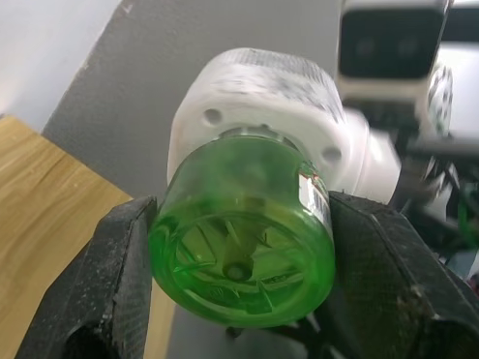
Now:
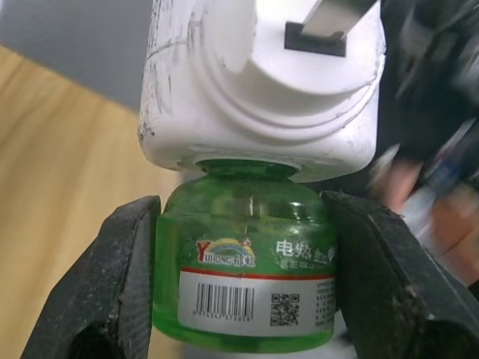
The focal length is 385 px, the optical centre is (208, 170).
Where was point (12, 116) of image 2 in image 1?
[46, 201]
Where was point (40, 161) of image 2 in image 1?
[61, 242]
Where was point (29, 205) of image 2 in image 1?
[44, 280]
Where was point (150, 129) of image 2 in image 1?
moved
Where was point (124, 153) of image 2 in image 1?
hidden
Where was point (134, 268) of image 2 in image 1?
on the gripper
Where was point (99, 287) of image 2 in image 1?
on the gripper
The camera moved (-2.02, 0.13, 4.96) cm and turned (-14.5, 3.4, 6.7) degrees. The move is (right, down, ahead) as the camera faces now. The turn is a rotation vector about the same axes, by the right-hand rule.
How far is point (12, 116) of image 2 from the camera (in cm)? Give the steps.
Match in image 1: (46, 201)
Lens distortion: small
Corrected for the turn = (46, 201) rotated by (14.5, -3.4, -6.7) degrees = (16, 123)
Shift in y = 123 − 116 = 7 px, too small to triangulate
Depth by eye ≈ 34.8 cm
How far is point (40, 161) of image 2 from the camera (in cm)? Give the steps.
Match in image 1: (61, 242)
Lens distortion: small
Corrected for the turn = (61, 242) rotated by (14.5, -3.4, -6.7) degrees = (41, 162)
Shift in x = 41 − 40 = 1 px, too small to triangulate
Depth by eye ≈ 33.2 cm
